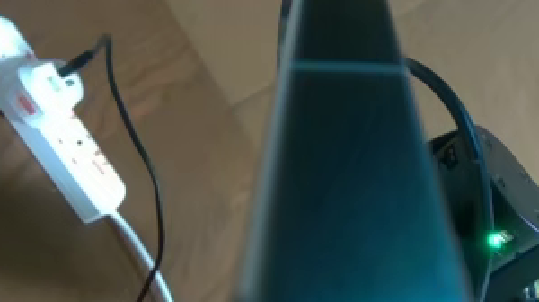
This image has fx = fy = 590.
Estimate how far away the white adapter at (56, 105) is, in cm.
53.0
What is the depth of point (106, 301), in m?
0.549
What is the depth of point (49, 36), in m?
0.622
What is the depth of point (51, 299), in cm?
49.3
